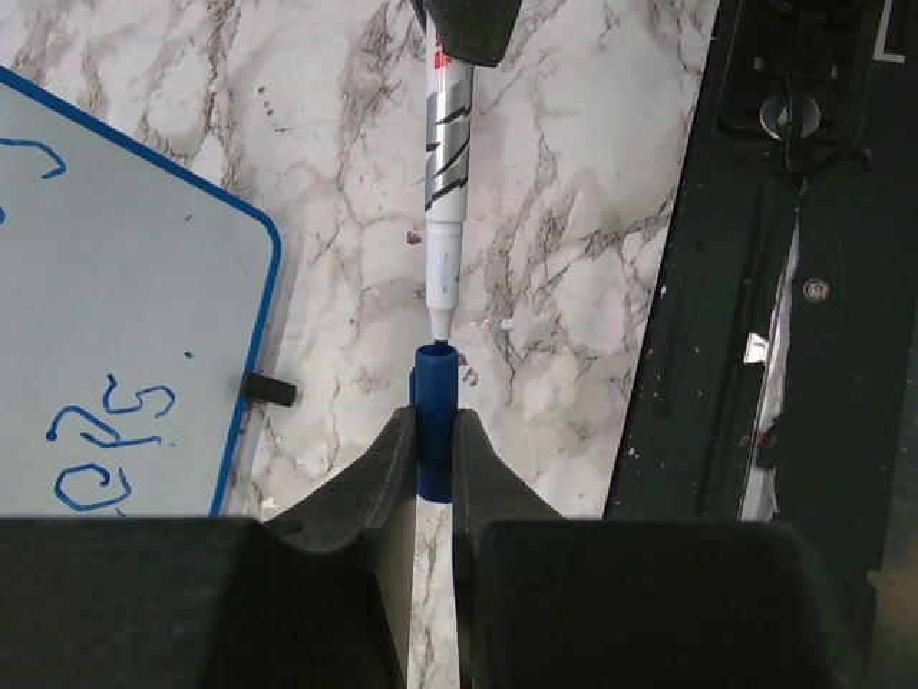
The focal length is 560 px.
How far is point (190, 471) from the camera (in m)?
0.282
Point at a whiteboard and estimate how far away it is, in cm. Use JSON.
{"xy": [138, 272], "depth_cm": 25.4}
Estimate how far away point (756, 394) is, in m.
0.282
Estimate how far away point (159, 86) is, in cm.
38.6
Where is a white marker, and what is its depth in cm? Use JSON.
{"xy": [448, 72], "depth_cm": 11.3}
